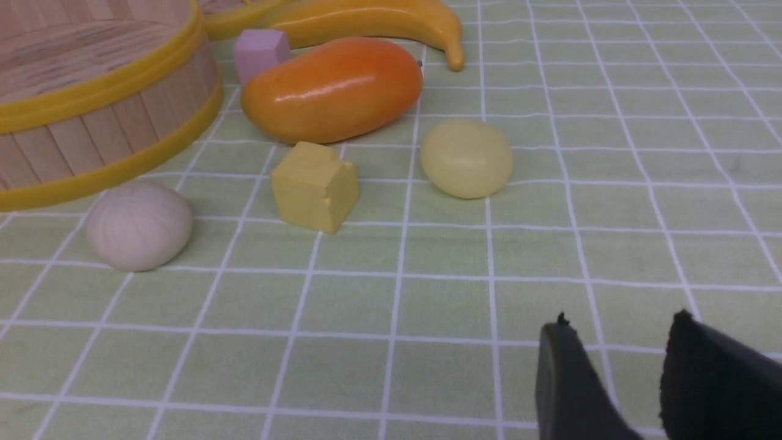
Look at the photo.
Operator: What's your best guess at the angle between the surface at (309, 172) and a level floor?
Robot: 3 deg
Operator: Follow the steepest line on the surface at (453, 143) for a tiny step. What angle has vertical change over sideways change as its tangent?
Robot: 27 deg
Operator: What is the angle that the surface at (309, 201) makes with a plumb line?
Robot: 0 deg
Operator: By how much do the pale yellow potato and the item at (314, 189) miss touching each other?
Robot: 3.9 cm
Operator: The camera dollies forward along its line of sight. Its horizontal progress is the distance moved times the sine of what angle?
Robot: 48 deg
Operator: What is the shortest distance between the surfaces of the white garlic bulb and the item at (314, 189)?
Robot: 4.4 cm
